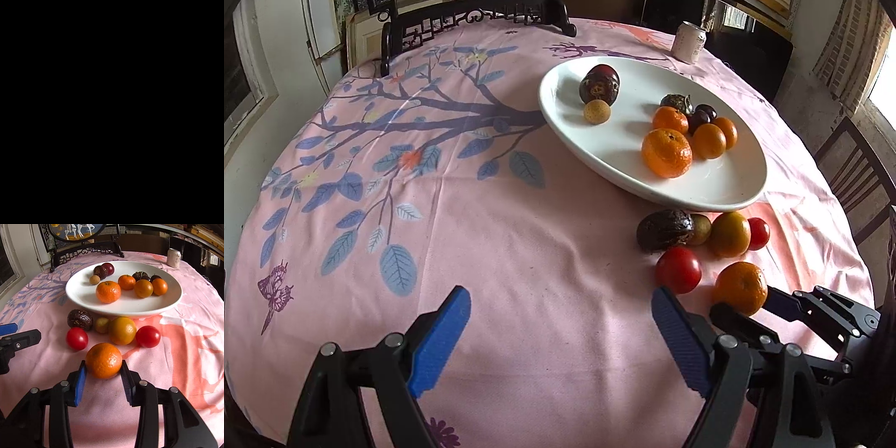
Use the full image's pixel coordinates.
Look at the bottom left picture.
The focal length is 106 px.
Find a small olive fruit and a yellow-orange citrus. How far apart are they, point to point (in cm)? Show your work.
Small olive fruit: at (102, 325), depth ≈ 14.4 cm
Yellow-orange citrus: at (122, 330), depth ≈ 12.5 cm
Offset in the image plane ≈ 2.6 cm
Depth offset = 14.4 - 12.5 = 1.9 cm
Total distance = √(offset in the image plane² + depth offset²) = √(2.6² + 1.9²) = 3.2 cm
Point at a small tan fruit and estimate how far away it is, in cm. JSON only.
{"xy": [95, 280], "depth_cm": 22.3}
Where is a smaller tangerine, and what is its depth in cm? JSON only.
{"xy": [126, 281], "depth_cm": 18.9}
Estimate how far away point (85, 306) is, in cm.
14.6
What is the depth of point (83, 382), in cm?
9.6
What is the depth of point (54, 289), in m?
0.275
